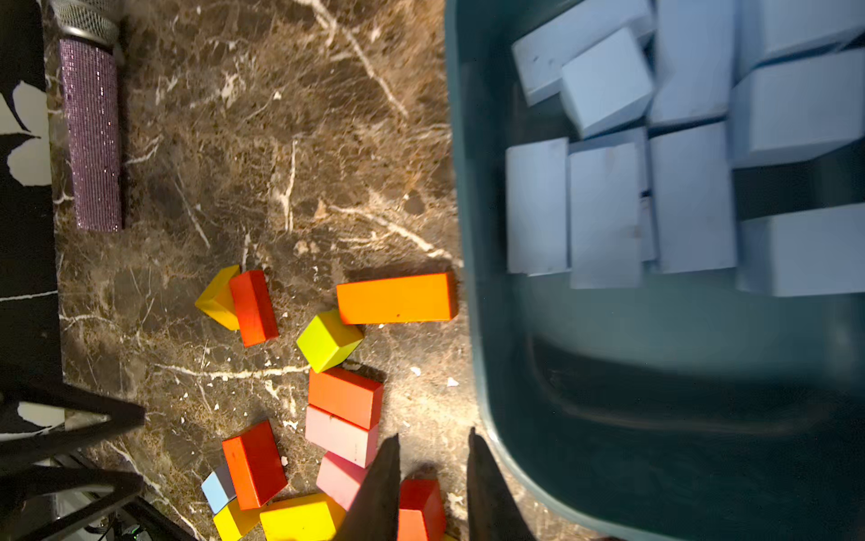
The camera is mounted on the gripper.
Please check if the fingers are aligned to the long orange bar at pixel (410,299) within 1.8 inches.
yes
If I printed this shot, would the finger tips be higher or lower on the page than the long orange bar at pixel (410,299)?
In the shot, the finger tips appear lower than the long orange bar at pixel (410,299).
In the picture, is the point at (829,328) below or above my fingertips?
In the picture, the point at (829,328) is above the fingertips.
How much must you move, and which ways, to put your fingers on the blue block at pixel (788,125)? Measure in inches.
You'd move 5.4 inches to the right, 3.4 inches up and 2.6 inches forward.
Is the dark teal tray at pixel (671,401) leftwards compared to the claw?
no
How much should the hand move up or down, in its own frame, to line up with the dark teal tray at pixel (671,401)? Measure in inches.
The up/down offset of the dark teal tray at pixel (671,401) from the tool axis, in the tool frame, is 1.5 inches down.
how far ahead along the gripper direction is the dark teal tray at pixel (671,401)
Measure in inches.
The dark teal tray at pixel (671,401) is 2.1 inches ahead.
